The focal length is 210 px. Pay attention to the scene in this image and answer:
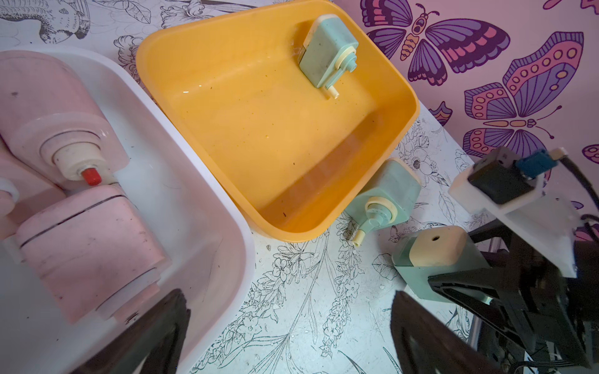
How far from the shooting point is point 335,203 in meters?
0.22

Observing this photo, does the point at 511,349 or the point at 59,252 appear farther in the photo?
the point at 511,349

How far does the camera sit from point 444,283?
0.23 meters

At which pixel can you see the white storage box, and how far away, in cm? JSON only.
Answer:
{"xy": [181, 200], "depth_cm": 22.2}

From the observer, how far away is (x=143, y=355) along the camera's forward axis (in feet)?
0.23

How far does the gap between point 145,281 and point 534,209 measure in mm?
271

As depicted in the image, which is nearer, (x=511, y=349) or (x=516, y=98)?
(x=511, y=349)

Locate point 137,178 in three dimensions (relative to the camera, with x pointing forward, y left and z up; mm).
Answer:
(216, 156, 4)

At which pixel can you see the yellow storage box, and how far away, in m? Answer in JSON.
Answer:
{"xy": [259, 130], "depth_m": 0.289}

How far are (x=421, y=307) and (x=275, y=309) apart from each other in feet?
0.58

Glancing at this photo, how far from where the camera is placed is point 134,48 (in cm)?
26.2

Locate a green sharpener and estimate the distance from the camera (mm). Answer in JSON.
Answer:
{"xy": [434, 251], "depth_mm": 237}

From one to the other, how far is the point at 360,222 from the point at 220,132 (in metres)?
0.22

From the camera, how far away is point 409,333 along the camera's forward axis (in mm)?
83

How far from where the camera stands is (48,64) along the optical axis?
14.5 centimetres

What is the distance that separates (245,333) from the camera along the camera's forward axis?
20.5 centimetres

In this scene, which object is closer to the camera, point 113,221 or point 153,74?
point 113,221

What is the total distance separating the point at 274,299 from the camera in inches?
8.87

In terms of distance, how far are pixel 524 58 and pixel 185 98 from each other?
57.9 cm

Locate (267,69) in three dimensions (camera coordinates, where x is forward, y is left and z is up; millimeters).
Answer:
(330, 34, 167)
